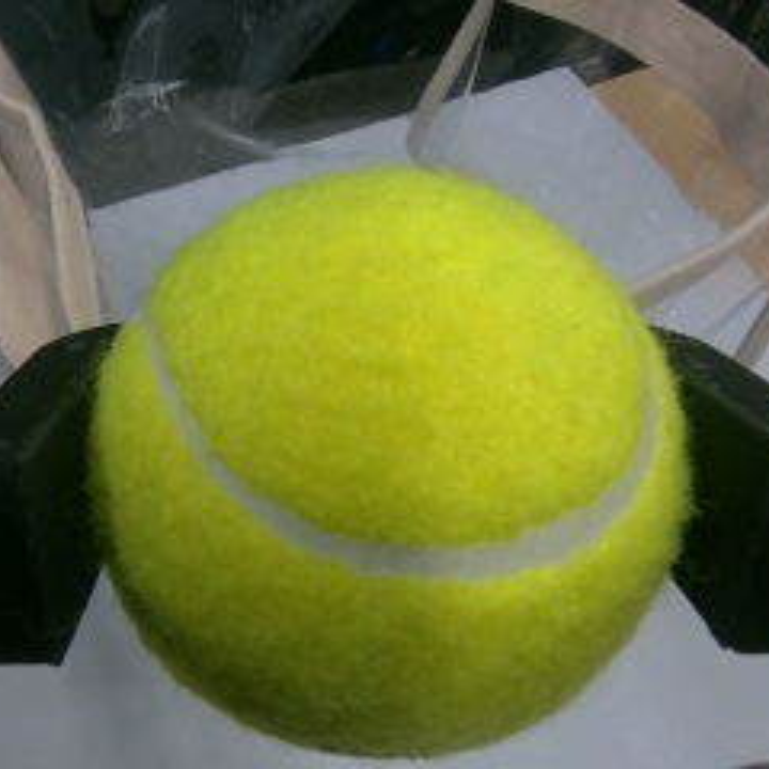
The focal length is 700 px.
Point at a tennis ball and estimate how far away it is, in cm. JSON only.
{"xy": [389, 485], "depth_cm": 6.3}
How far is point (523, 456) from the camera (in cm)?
6.5
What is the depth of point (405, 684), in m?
0.064
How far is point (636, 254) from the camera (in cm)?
38.7
